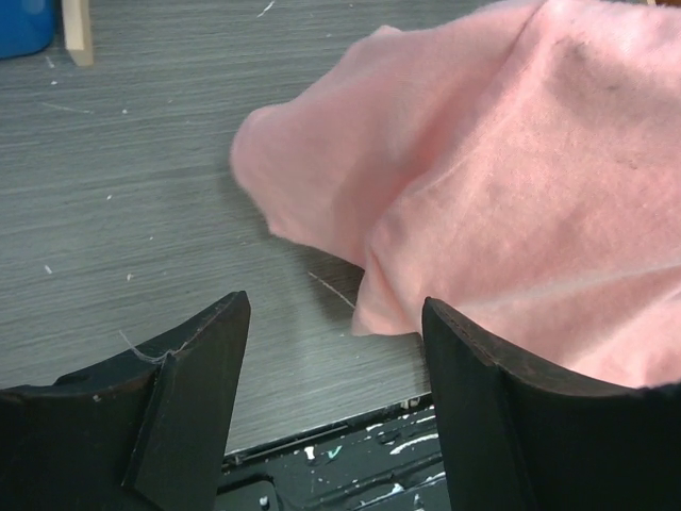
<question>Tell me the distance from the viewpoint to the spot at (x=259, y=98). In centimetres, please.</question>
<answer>37 cm.</answer>
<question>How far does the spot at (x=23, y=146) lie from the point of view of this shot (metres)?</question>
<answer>Approximately 0.32 m.</answer>
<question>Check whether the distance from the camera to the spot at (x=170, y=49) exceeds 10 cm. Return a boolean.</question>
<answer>true</answer>
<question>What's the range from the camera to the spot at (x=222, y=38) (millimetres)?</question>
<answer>Estimated at 368 mm.</answer>
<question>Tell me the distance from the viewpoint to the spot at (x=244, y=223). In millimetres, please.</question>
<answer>Depth: 350 mm.</answer>
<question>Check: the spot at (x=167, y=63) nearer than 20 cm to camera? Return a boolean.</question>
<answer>false</answer>
